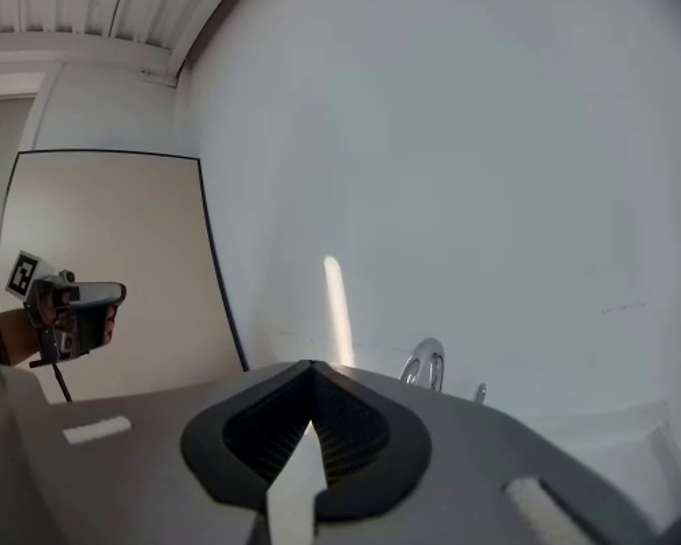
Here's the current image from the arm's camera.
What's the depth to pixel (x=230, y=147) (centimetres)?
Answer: 67.8 cm.
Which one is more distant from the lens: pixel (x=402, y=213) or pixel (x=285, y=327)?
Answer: Pixel (x=285, y=327).
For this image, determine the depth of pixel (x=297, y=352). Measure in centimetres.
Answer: 62.5 cm.
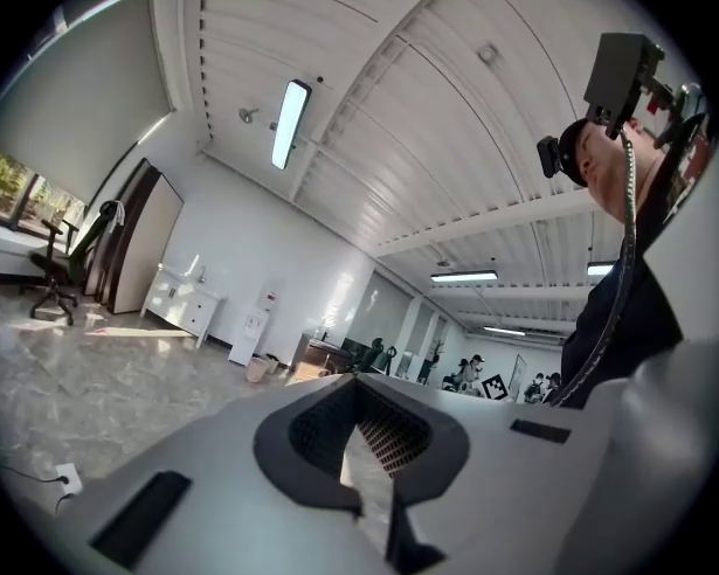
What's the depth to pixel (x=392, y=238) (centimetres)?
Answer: 326.0 cm.
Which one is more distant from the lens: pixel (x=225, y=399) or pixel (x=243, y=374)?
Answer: Pixel (x=243, y=374).
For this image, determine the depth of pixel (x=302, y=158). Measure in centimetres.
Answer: 208.7 cm.
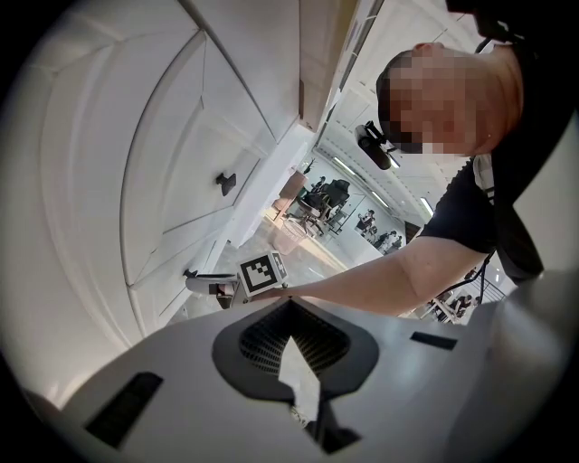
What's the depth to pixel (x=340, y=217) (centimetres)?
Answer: 486.5 cm.
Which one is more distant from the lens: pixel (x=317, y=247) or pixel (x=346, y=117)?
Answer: Pixel (x=346, y=117).
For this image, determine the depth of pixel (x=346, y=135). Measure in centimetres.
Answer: 369.6 cm.
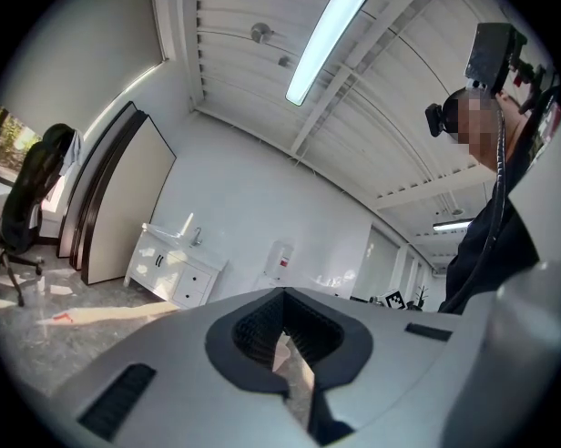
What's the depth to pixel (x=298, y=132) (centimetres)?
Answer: 191.6 cm.
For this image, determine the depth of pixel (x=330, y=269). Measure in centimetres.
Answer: 228.6 cm.
